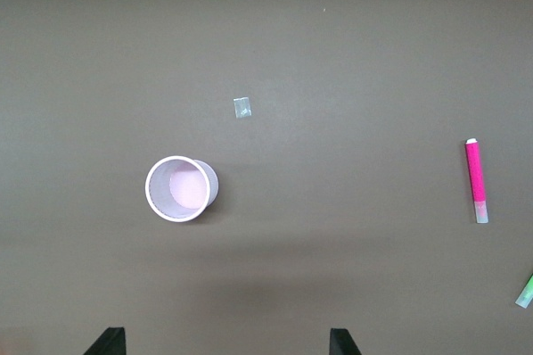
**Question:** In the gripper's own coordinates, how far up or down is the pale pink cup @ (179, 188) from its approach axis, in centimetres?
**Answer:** Up: 5.5 centimetres.

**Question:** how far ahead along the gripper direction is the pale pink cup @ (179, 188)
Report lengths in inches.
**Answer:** 15.2 inches.

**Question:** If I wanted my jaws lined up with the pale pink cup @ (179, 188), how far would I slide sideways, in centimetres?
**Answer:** Left: 10.2 centimetres.

